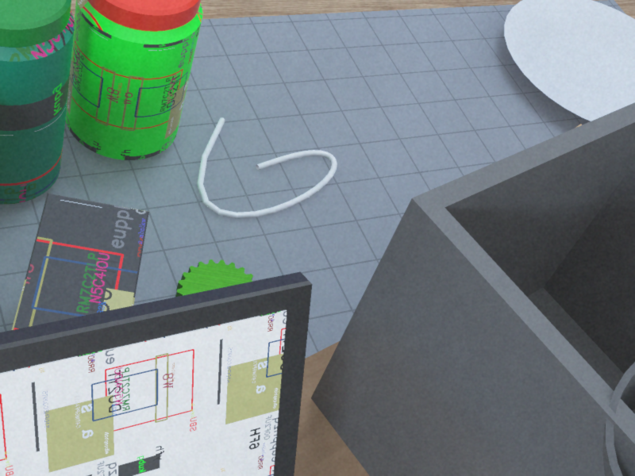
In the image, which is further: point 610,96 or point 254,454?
point 610,96

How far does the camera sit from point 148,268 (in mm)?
571

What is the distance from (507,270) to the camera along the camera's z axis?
0.556 m

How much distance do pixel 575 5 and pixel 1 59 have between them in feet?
1.788

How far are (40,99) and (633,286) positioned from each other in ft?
1.172

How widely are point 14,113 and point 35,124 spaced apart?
0.016m

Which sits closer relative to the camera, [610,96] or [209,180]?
[209,180]

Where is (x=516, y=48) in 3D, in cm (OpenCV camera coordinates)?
(16.1, -15.3, 78.7)

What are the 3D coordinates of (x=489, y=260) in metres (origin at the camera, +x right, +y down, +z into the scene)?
(0.072, 0.009, 0.406)

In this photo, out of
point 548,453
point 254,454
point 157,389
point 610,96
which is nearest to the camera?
point 157,389

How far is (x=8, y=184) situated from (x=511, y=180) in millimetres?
286

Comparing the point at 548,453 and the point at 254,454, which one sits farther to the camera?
the point at 548,453

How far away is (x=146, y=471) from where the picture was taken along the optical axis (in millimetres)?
322

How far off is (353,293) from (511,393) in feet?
0.663

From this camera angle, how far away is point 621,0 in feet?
7.570

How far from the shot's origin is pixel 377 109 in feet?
2.354

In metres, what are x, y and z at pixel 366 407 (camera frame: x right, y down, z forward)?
(0.025, 0.087, 0.501)

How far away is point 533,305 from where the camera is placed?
0.396m

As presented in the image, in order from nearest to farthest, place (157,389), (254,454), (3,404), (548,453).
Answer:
(3,404), (157,389), (254,454), (548,453)

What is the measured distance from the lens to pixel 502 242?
1.671ft

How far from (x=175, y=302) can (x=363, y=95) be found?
0.448 meters

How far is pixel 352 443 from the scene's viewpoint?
1.719 ft

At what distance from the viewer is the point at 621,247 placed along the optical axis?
0.579 metres
